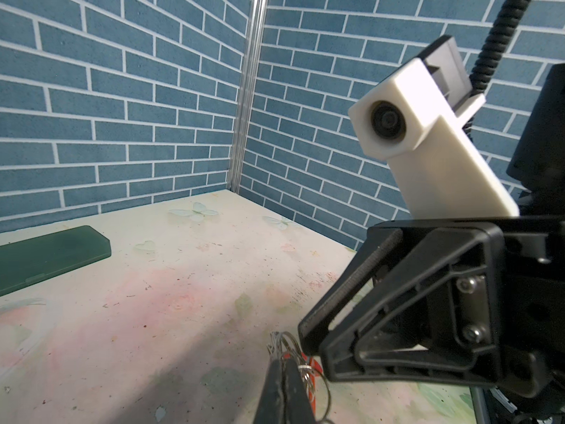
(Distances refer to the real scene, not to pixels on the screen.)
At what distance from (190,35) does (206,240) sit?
17.50 inches

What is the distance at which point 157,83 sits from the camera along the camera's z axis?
549mm

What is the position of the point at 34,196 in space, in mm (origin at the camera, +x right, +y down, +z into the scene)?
(-446, -26, 427)

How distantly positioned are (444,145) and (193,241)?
47.6 cm

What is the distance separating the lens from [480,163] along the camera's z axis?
0.340 ft

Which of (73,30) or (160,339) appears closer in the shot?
(160,339)

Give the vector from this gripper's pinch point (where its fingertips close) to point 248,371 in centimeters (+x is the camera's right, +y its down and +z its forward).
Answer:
(-4.0, 12.2, 18.3)

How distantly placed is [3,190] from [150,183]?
0.25 meters

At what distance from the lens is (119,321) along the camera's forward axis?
0.29 metres

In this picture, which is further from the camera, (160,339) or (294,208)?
(294,208)

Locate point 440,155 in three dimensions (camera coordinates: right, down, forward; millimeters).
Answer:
(70, -23, 108)

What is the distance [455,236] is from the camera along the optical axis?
99 millimetres

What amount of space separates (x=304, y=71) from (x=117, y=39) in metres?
0.43

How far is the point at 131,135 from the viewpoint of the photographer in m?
0.54

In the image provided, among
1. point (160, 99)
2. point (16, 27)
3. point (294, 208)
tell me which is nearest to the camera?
point (16, 27)

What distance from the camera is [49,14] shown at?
1.257ft

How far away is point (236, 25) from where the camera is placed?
2.251 feet

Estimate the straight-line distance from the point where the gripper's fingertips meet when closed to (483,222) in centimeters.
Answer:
10.8

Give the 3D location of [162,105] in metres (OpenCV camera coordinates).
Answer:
(-0.281, -0.230, 0.575)

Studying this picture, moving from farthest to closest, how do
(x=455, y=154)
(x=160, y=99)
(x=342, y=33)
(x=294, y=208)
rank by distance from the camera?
(x=294, y=208) → (x=342, y=33) → (x=160, y=99) → (x=455, y=154)

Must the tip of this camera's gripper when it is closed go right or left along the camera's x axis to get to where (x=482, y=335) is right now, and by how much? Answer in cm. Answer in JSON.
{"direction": "right", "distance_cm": 7.9}

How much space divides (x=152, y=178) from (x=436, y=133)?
64.9 cm

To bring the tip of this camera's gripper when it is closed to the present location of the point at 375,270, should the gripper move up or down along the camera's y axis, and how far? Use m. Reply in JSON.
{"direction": "up", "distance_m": 0.029}

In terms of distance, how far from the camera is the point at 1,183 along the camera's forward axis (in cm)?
38.8

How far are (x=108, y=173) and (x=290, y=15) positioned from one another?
0.60m

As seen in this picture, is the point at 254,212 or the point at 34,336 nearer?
the point at 34,336

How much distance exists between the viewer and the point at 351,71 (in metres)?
0.63
